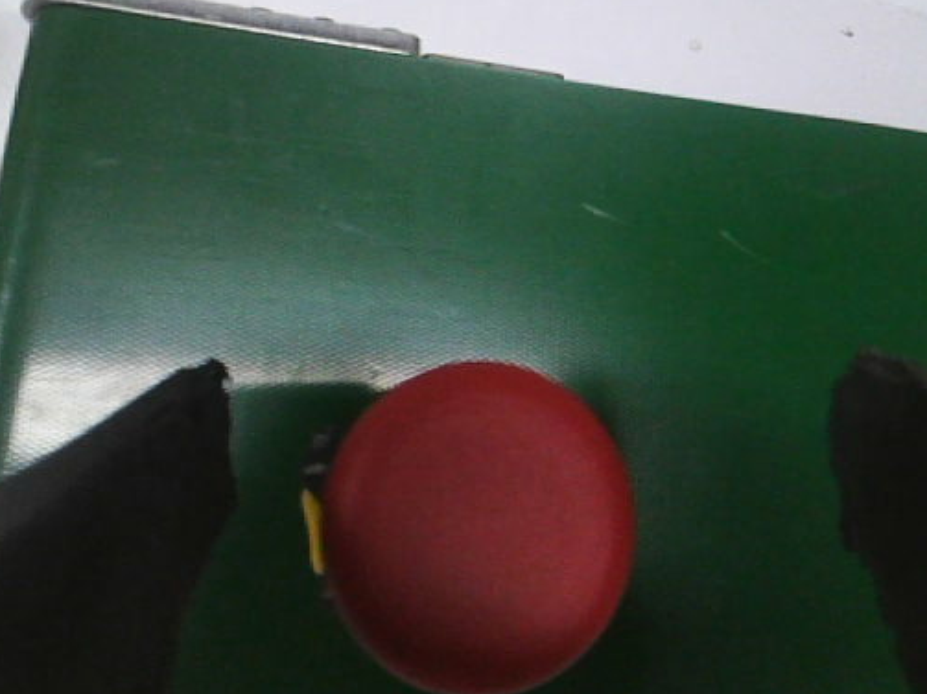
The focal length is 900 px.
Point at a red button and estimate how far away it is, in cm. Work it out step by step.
Position in the image: (480, 527)
Opposite edges: (325, 529), (633, 529)
Apparent size = 633 − 325 = 308 px
Actual size ≈ 4.1 cm
Distance = focal length × actual size ÷ apparent size = 900 × 4.1 ÷ 308 = 12.0 cm
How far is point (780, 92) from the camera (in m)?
0.294
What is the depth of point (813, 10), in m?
0.304
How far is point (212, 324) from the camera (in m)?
0.176
